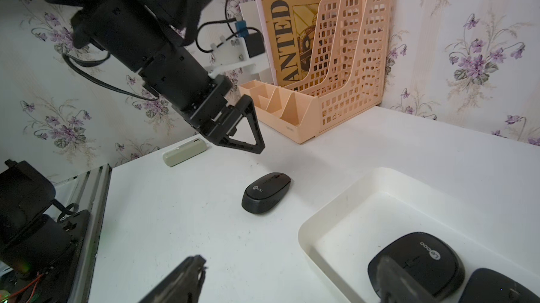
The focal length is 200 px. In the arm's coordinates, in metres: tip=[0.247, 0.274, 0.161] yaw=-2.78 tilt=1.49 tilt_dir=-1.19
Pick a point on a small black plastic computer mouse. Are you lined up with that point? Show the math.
Small black plastic computer mouse: at (420, 253)
Spot straight below the gripper: below the picture
Gap right in the picture ≈ 0.128 m
Gap up in the picture ≈ 0.081 m
Picture right, in the arm's axes = (cos(yaw), sin(yaw)) = (cos(-2.78), sin(-2.78)) = (-0.935, -0.354)
Picture up, in the arm's axes = (-sin(yaw), cos(yaw)) = (0.354, -0.935)
Move = gap right · picture right + gap up · picture up = 0.128 · (-0.935, -0.354) + 0.081 · (0.354, -0.935) = (-0.091, -0.121) m
Target = tip + move = (0.247, 0.274) + (-0.091, -0.121) = (0.156, 0.153) m
Length of the move = √((-0.091)² + (-0.121)²) = 0.151 m
Lined up (within 0.02 m)? 0.151 ≥ 0.02, so no
